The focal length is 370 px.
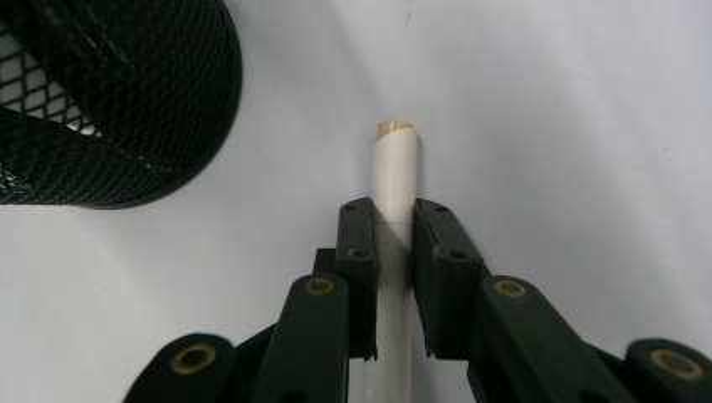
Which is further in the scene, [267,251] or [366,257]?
[267,251]

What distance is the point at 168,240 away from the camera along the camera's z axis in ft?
0.38

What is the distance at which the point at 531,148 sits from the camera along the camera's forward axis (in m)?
0.11

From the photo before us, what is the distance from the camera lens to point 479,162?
11.1 centimetres

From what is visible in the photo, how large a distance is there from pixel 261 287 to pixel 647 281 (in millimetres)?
117

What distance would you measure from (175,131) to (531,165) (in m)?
0.10

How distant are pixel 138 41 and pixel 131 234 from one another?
0.210 ft

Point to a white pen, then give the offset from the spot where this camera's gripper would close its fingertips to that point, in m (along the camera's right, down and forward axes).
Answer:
(392, 177), offset (0.000, -0.012, -0.024)

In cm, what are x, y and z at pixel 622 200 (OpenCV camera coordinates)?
(8.1, 0.0, 10.9)

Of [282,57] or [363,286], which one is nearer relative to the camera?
[363,286]

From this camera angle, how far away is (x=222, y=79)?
0.344ft

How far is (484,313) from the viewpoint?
6.6 cm

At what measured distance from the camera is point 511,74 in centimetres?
11.1

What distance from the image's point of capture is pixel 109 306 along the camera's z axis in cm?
11.5

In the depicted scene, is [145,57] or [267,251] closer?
[145,57]

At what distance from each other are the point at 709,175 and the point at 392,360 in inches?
4.30

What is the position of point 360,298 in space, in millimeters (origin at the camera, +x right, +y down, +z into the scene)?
(1, 19, 73)

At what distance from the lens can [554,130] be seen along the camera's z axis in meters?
0.11
